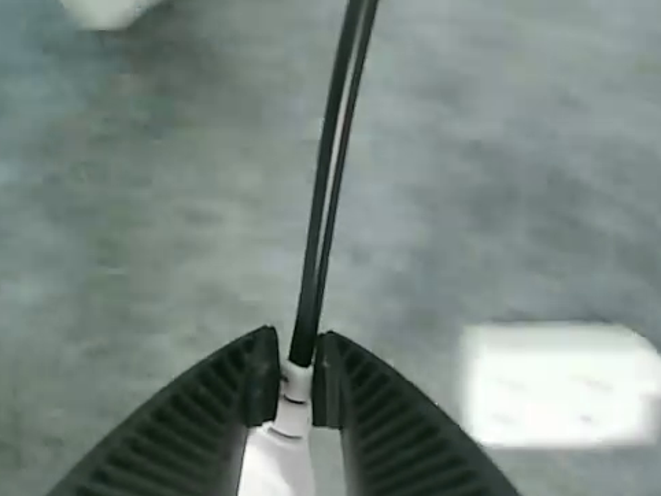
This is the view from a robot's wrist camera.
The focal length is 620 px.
i need the depth for the surface at (584, 23)
A) 16.0 centimeters B) 64.4 centimeters C) 129.1 centimeters D) 32.1 centimeters
A) 16.0 centimeters

Give the depth of the surface at (637, 299) relative to the camera.
A) 18.1 centimeters B) 8.9 centimeters
A) 18.1 centimeters

Less than 35 centimeters from the camera: is that where the surface at (301, 25) is?
A) No B) Yes
B) Yes

In three-dimensional space, how far apart are the surface at (514, 13) and the surface at (54, 48)?
A) 23.3 centimeters B) 12.2 centimeters
B) 12.2 centimeters

I'm wondering how far the surface at (584, 23) is from the surface at (637, 299).
A) 4.3 centimeters B) 14.7 centimeters C) 8.0 centimeters
C) 8.0 centimeters

i need the depth for the surface at (517, 259)
A) 33.1 centimeters B) 61.2 centimeters C) 17.9 centimeters
C) 17.9 centimeters

Can you tell how far the surface at (514, 13) is from the camera?
A) 31.3 centimeters B) 16.0 centimeters
B) 16.0 centimeters

Checking: how far is the surface at (301, 25) from the surface at (482, 76)?
A) 5.0 centimeters B) 2.8 centimeters
A) 5.0 centimeters

